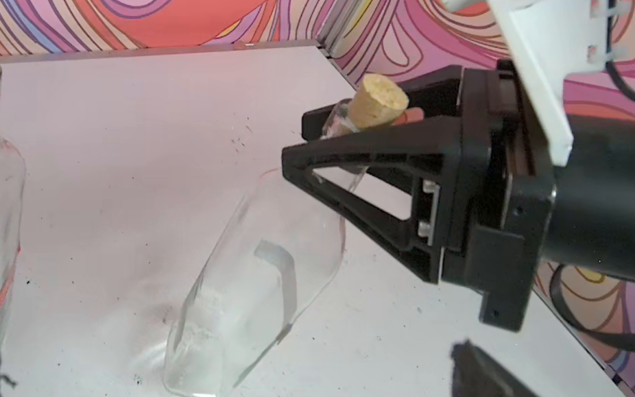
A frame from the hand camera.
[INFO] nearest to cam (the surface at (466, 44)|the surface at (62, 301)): The surface at (62, 301).
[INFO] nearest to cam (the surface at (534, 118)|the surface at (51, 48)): The surface at (534, 118).
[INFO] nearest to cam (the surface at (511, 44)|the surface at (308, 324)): The surface at (511, 44).
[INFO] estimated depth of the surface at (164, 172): 53 cm.
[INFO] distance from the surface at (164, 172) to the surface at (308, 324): 22 cm.
